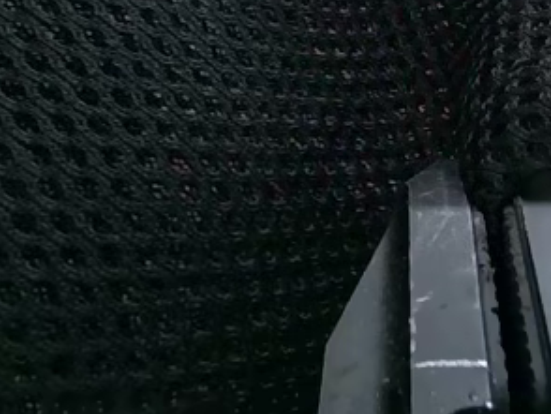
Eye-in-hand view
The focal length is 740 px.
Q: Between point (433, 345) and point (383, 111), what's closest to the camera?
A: point (433, 345)
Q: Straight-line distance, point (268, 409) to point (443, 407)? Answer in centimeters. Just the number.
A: 3.8
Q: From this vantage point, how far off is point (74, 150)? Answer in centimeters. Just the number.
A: 9.2
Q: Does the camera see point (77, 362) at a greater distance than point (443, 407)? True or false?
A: True
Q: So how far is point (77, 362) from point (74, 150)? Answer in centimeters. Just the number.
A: 2.4
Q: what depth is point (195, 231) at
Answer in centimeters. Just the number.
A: 9.4
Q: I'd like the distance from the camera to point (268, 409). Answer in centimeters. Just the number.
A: 9.1
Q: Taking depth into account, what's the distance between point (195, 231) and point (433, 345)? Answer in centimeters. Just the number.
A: 4.1
